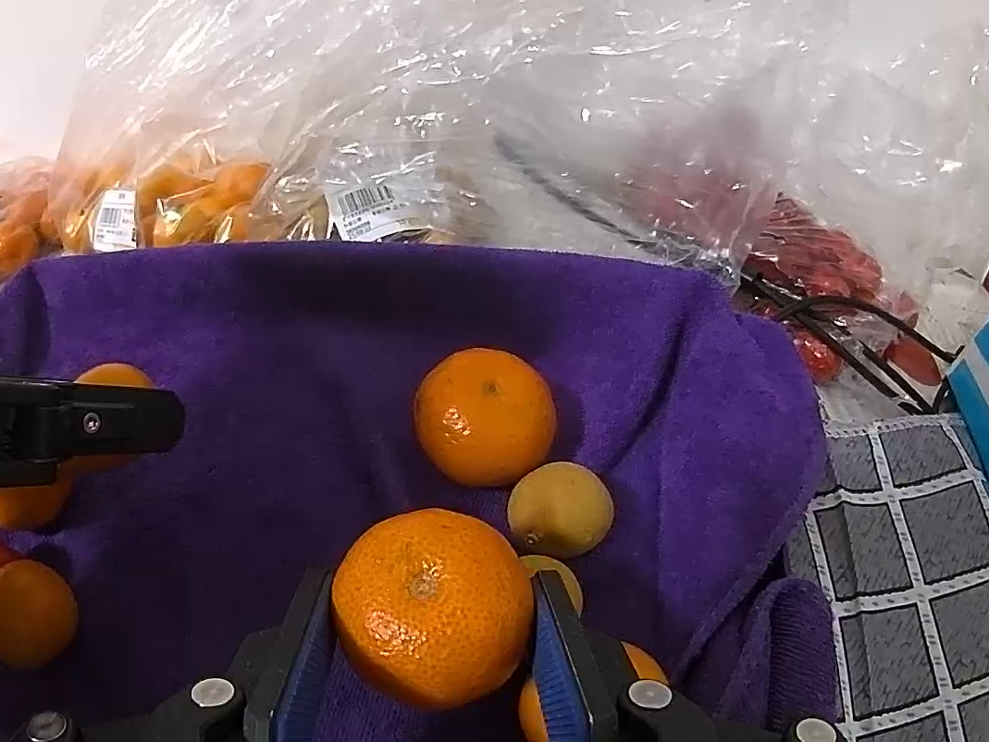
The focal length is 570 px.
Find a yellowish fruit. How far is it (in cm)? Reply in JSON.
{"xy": [562, 511], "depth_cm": 14.2}
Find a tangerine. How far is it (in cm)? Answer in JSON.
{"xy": [433, 602], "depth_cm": 9.9}
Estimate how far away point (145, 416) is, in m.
0.143
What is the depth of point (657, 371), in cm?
17.8
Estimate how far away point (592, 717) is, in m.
0.072
